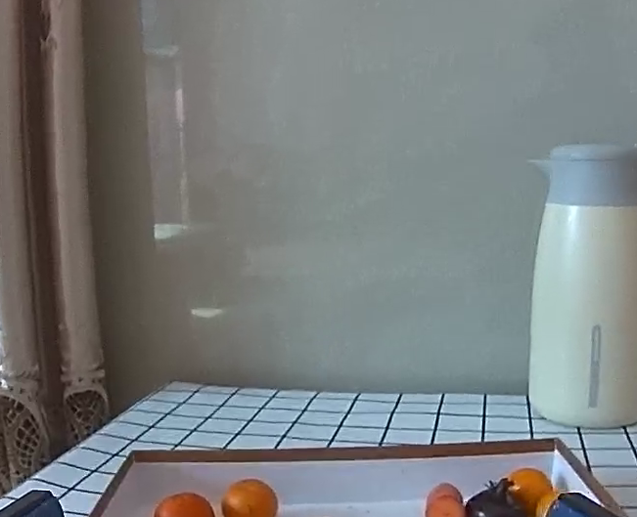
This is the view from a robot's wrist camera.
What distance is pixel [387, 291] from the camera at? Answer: Looks like 835 mm.
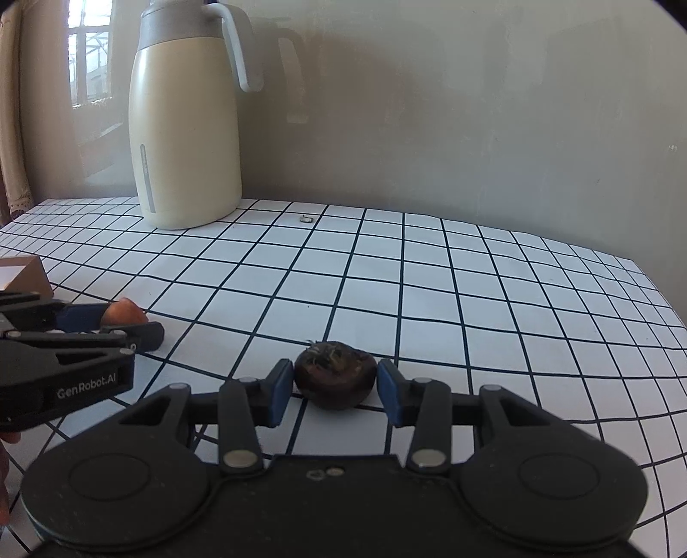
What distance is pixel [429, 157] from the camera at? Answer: Looks like 355 mm.
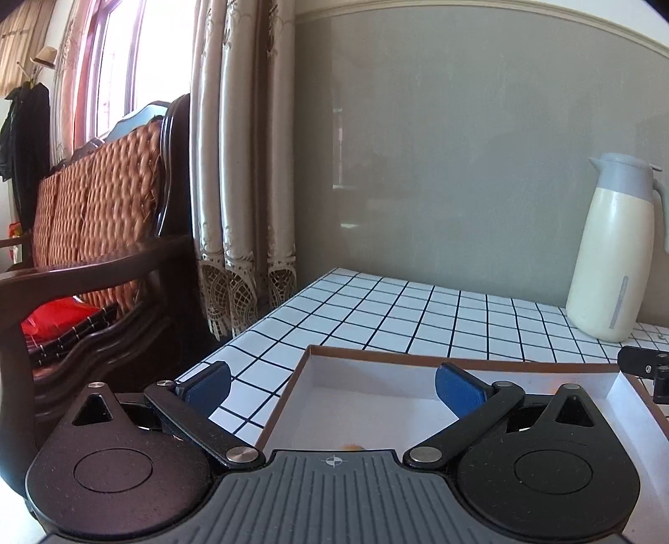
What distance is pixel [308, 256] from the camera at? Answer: Looks like 653 mm.
